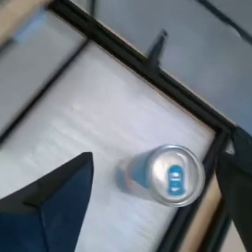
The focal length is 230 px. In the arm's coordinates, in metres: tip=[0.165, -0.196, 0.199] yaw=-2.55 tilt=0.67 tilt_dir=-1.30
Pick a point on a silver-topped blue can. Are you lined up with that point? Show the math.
Silver-topped blue can: pixel (175, 174)
Spot straight below the gripper: (106, 179)
Gap right in the image ≈ 0.040 m
Gap up in the image ≈ -0.001 m
Image right, in the arm's axes = (cos(yaw), sin(yaw)) = (cos(-2.55), sin(-2.55)) = (-0.830, -0.558)
Image up, in the arm's axes = (-sin(yaw), cos(yaw)) = (0.558, -0.830)
Move = gap right × image right + gap up × image up = 0.040 × (-0.830, -0.558) + (-0.001) × (0.558, -0.830) = (-0.034, -0.021) m
Target = tip + move = (0.165, -0.196) + (-0.034, -0.021) = (0.131, -0.217) m
Length of the move = √((-0.034)² + (-0.021)²) = 0.040 m
Lined up (within 0.02 m)? 0.040 ≥ 0.02, so no
